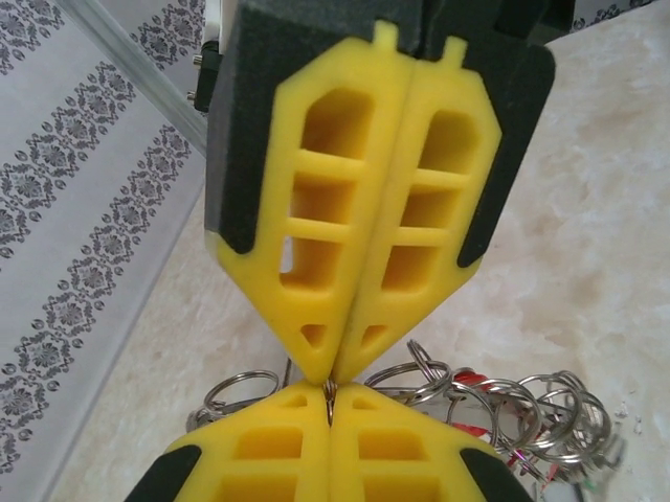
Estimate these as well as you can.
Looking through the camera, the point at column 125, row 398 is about 49.8 cm away.
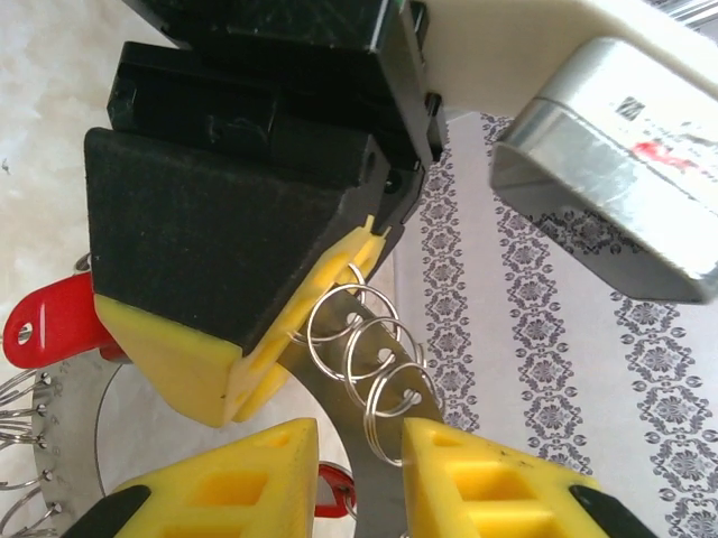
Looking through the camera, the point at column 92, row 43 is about 32.8 cm away.
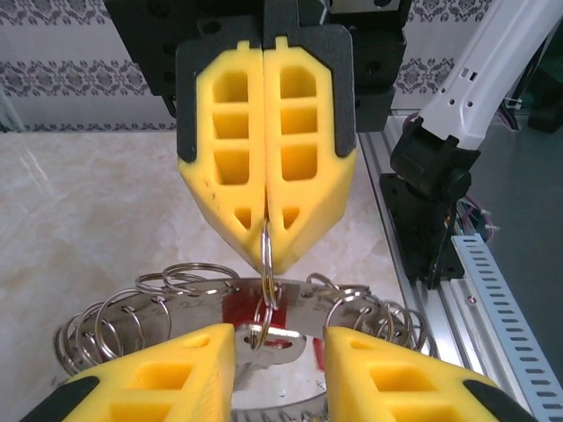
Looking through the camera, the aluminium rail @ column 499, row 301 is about 41.3 cm away.
